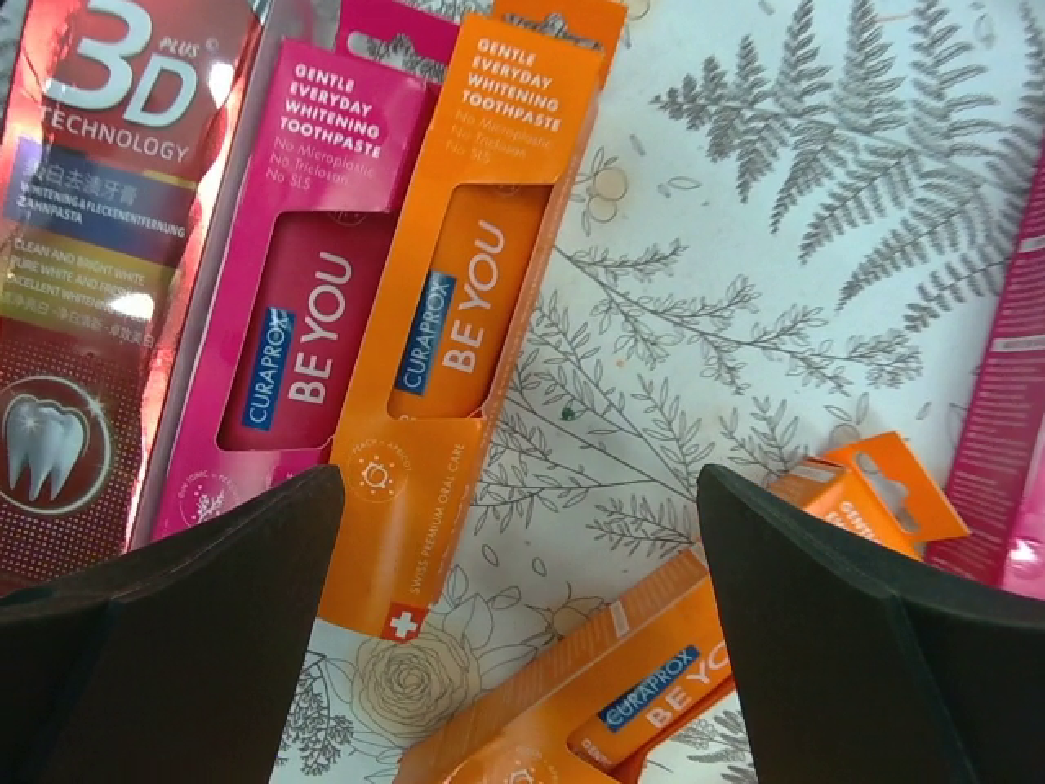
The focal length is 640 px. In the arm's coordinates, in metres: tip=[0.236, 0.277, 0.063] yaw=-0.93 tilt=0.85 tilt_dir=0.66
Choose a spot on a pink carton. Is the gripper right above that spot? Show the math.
Pink carton: pixel (996, 489)
Where the gripper would land: (522, 458)
Error right in the picture ~ 0.129 m
Error up in the picture ~ -0.005 m
Picture right, in the arm's axes = (cos(yaw), sin(yaw)) = (cos(-0.93), sin(-0.93)) = (0.598, -0.802)
Picture up, in the arm's axes = (-sin(yaw), cos(yaw)) = (0.802, 0.598)
Move = error right * picture right + error up * picture up = 0.129 * (0.598, -0.802) + (-0.005) * (0.802, 0.598) = (0.073, -0.106) m
New position = tip + move = (0.236, 0.277) + (0.073, -0.106) = (0.309, 0.171) m
Length of the move = sqrt(0.073**2 + (-0.106)**2) = 0.129 m
Lined up (within 0.02 m)? 0.129 >= 0.02, so no
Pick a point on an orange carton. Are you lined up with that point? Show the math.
Orange carton: pixel (506, 139)
Where the gripper would land: (522, 458)
Error right in the picture ~ -0.003 m
Error up in the picture ~ 0.082 m
Picture right, in the arm's axes = (cos(yaw), sin(yaw)) = (cos(-0.93), sin(-0.93)) = (0.598, -0.802)
Picture up, in the arm's axes = (-sin(yaw), cos(yaw)) = (0.802, 0.598)
Move = error right * picture right + error up * picture up = -0.003 * (0.598, -0.802) + 0.082 * (0.802, 0.598) = (0.064, 0.051) m
New position = tip + move = (0.236, 0.277) + (0.064, 0.051) = (0.300, 0.328) m
Length of the move = sqrt(0.064**2 + 0.051**2) = 0.082 m
Lined up (within 0.02 m)? 0.082 >= 0.02, so no
